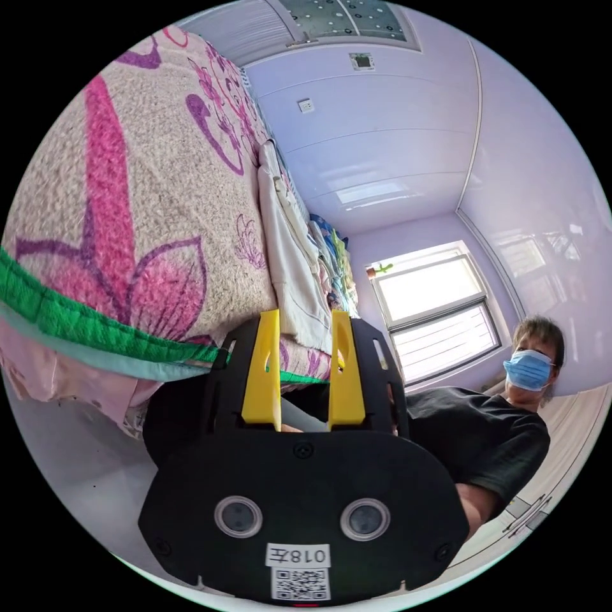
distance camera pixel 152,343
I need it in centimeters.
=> 8.4 centimeters
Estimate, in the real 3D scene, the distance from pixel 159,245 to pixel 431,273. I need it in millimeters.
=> 2918 millimeters
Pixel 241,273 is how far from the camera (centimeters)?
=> 16.6 centimeters
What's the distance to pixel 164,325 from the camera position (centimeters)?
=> 9.0 centimeters
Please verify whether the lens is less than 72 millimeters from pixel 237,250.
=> No
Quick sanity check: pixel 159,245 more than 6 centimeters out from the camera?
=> Yes
